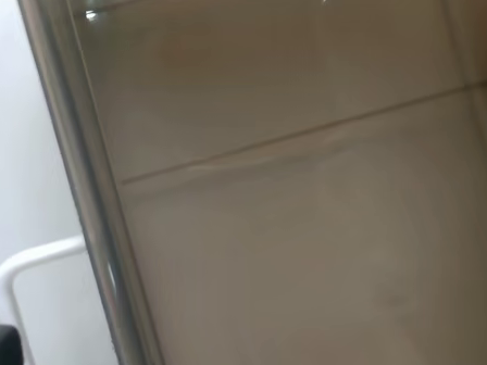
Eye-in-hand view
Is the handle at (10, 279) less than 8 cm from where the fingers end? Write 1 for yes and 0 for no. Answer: 0
